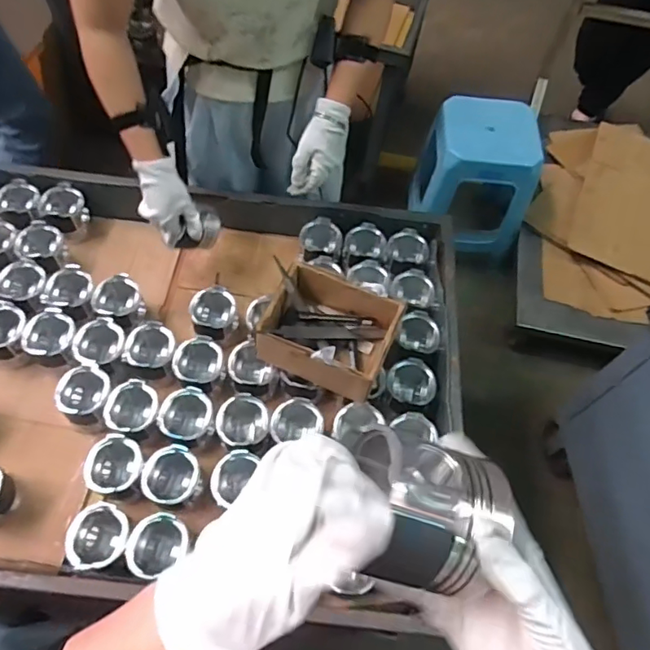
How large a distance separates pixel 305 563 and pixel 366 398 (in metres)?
0.61

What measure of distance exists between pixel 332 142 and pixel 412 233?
10.21 inches

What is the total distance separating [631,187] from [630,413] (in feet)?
2.93

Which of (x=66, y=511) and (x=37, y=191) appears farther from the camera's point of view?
(x=37, y=191)

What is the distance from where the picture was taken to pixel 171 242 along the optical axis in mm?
935

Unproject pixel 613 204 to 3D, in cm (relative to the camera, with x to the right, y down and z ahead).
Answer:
(89.5, -37.5, 165.3)

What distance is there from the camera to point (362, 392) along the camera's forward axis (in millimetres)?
812

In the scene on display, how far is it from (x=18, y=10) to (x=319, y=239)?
120.1 cm

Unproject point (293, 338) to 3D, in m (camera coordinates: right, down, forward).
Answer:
(-0.048, 0.021, 0.822)

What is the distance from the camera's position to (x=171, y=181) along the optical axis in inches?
33.80

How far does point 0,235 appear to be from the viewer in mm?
970

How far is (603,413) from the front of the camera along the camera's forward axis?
3.884 ft

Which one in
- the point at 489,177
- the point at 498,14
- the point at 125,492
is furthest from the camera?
the point at 498,14

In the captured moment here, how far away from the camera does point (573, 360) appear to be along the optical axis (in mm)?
1577

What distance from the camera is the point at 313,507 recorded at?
278 mm

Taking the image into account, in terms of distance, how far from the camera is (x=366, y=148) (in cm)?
152.8

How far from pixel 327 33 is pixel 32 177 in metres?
0.62

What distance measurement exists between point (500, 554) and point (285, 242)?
899mm

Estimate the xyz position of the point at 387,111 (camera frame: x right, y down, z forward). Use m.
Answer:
(0.177, -0.609, 1.518)

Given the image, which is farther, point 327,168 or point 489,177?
point 489,177

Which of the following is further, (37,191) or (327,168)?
(37,191)

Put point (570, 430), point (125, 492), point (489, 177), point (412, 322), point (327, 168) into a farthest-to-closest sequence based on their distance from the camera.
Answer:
1. point (489, 177)
2. point (570, 430)
3. point (412, 322)
4. point (327, 168)
5. point (125, 492)

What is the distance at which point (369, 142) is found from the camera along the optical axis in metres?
1.52
